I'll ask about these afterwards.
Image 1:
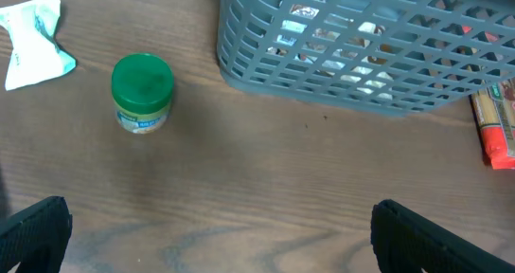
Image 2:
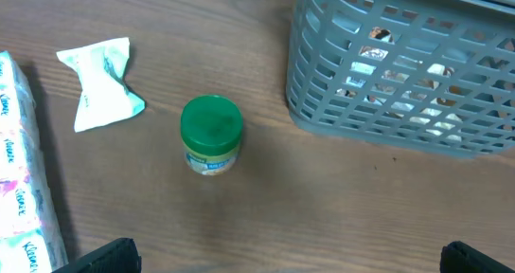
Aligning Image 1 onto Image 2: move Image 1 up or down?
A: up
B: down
B
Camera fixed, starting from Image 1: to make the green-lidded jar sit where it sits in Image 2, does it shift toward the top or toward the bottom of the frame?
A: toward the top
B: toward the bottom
B
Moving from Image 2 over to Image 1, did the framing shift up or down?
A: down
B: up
A
